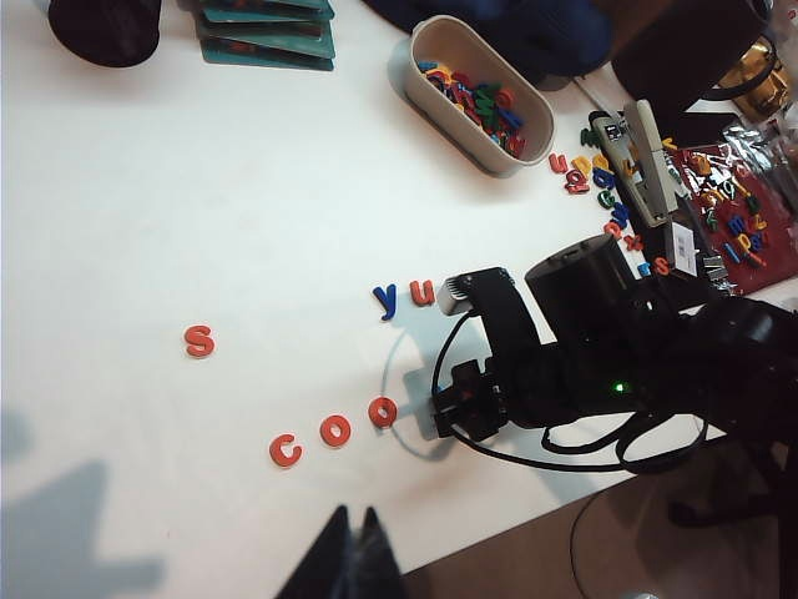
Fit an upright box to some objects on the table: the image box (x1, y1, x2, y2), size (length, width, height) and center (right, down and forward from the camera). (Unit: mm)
- beige plastic container: [404, 15, 555, 176]; [192, 115, 40]; [86, -220, 630] mm

